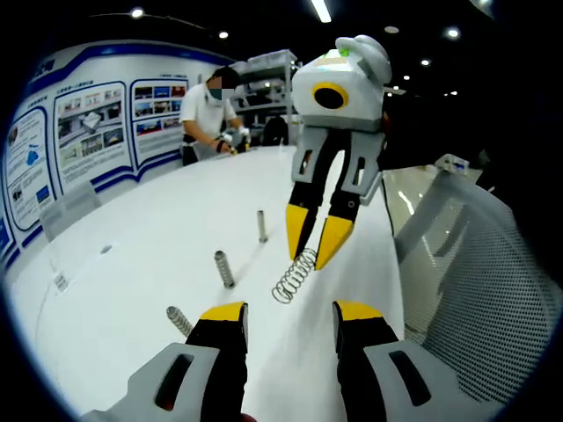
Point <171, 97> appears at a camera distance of 177 centimeters.
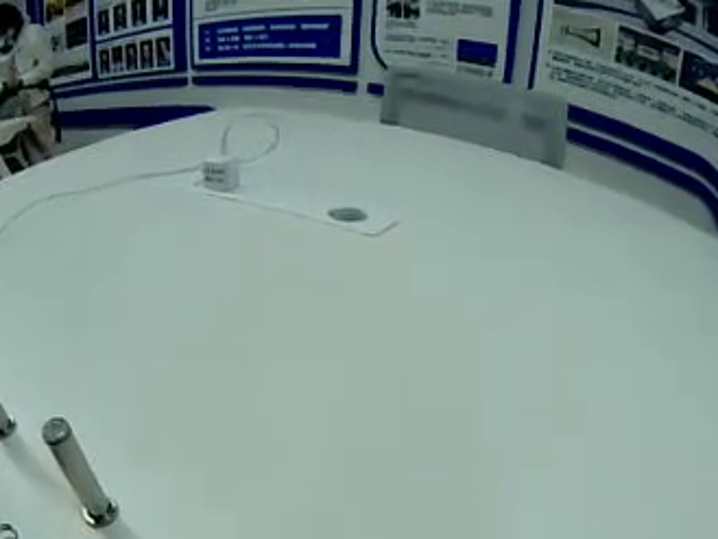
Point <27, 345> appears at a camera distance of 26 centimeters.
